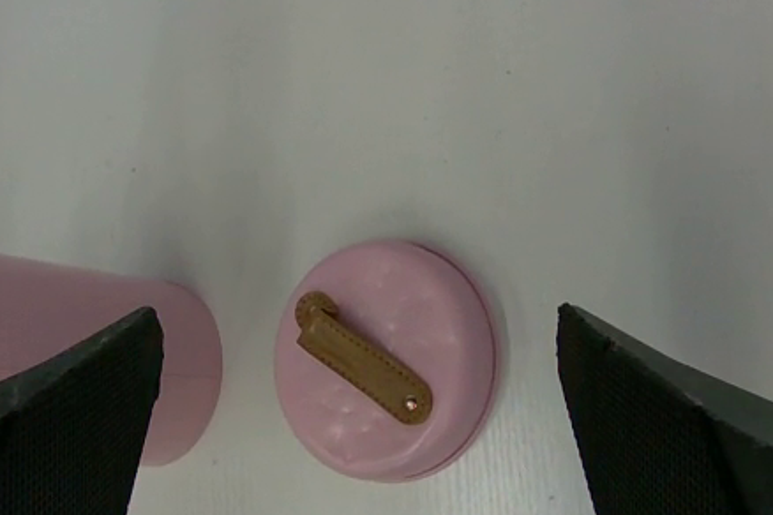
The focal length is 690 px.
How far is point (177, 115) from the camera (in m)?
0.430
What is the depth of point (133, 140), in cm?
44.8
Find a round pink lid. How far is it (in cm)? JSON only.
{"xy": [405, 298], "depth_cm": 29.1}
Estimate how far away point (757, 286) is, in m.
0.243
